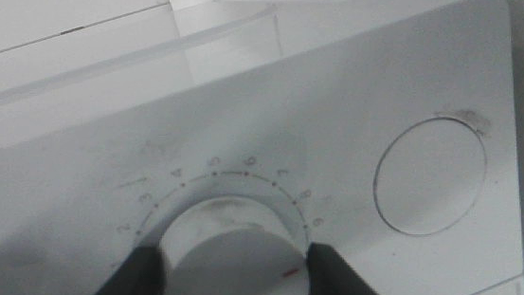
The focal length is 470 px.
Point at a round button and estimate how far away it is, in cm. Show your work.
Location: (430, 178)
Edges: (384, 222), (475, 131)
Size in pixels = √((475 - 384)² + (222 - 131)²) = 129 px
Physical size ≈ 3.5 cm
Distance = focal length · physical size / size in pixels = 470 · 3.5 / 129 = 12.8 cm
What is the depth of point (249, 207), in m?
0.12
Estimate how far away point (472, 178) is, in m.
0.14
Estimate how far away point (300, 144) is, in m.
0.12
